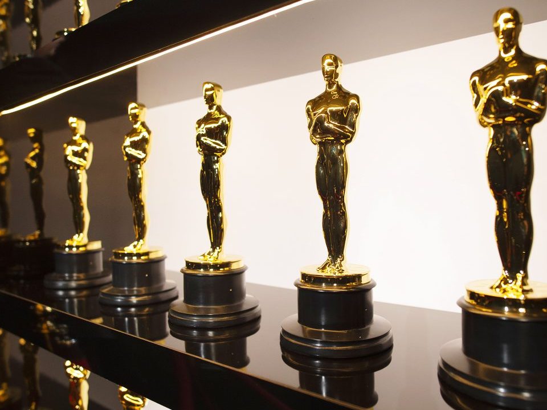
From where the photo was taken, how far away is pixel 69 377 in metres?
0.80

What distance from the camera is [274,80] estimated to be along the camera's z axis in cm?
93

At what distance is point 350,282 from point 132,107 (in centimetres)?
52

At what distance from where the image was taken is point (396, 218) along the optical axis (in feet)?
2.50

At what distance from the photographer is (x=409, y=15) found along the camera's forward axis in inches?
26.0

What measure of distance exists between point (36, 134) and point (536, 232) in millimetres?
1053

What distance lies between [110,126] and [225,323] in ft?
2.34

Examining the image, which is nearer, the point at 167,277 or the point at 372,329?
the point at 372,329

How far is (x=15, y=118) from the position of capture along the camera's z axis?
1.06m

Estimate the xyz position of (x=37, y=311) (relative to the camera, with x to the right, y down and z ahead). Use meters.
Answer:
(-0.41, 0.19, 0.80)

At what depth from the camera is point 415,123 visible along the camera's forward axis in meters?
0.73

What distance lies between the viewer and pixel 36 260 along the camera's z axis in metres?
1.07

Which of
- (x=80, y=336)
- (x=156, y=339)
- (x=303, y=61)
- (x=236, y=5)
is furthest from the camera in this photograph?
(x=303, y=61)

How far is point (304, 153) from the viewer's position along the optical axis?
0.89 meters

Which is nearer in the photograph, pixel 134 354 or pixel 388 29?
pixel 134 354

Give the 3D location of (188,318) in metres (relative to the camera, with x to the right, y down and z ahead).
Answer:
(-0.12, 0.16, 0.64)

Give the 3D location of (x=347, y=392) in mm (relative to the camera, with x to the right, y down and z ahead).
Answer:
(66, 168, 397)

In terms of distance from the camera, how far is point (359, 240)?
0.81 meters

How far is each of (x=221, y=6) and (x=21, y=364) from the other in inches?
33.3

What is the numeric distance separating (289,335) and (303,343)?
0.03m

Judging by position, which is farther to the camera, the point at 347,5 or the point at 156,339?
the point at 347,5

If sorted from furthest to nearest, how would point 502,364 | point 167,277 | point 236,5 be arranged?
point 167,277, point 236,5, point 502,364

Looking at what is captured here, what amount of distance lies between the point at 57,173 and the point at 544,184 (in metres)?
1.04
